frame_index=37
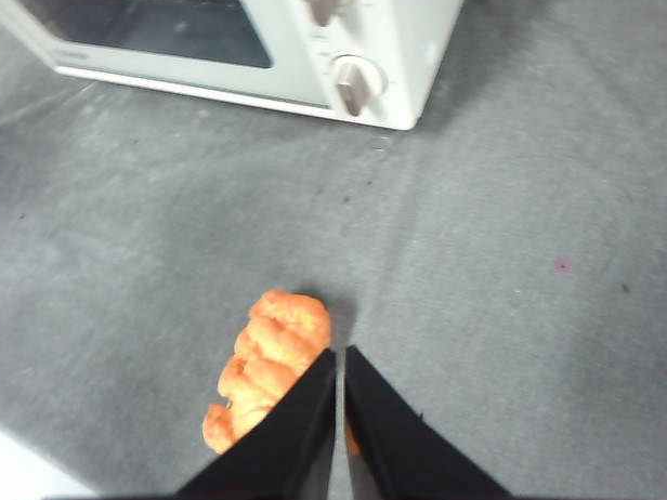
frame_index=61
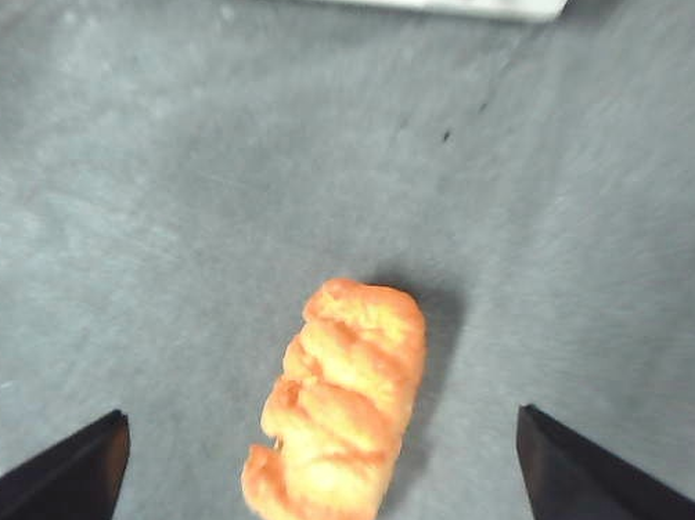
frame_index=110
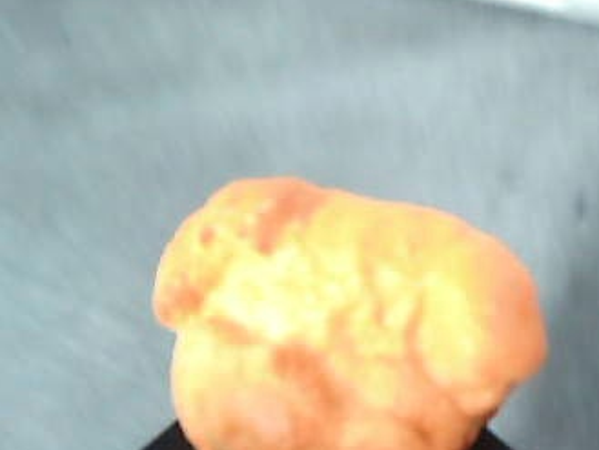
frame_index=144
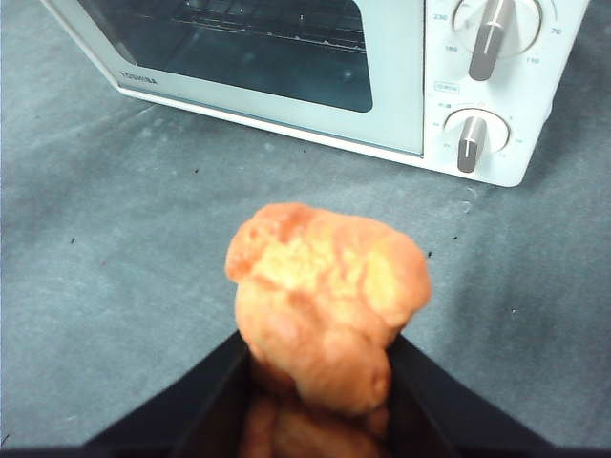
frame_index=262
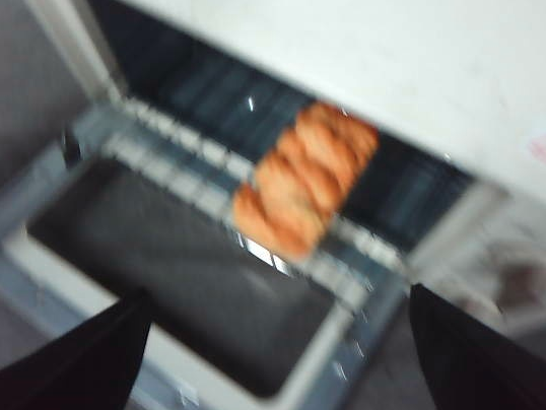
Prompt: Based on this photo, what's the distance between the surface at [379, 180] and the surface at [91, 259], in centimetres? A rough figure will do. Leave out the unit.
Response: 24

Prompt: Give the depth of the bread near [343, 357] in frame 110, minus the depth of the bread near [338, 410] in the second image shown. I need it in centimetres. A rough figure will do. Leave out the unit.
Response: -15

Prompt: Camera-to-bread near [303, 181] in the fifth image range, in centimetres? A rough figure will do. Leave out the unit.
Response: 26

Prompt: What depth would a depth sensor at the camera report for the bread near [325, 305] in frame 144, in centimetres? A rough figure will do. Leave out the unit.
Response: 9

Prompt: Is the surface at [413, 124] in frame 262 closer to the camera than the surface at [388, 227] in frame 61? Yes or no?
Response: Yes.

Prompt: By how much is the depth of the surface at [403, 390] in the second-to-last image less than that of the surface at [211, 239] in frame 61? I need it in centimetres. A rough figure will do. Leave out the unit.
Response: 25

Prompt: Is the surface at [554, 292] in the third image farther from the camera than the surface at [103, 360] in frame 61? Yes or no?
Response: No.

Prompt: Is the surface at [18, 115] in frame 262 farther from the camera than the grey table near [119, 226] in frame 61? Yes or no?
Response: Yes.

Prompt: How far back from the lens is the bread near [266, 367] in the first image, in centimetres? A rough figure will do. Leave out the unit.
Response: 30

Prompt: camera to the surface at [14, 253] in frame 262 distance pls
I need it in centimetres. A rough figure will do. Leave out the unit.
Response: 37

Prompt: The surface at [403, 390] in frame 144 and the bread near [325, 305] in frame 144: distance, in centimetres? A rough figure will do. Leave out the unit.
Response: 2

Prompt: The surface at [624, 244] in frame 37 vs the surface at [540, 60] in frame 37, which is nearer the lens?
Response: surface at [624, 244] in frame 37

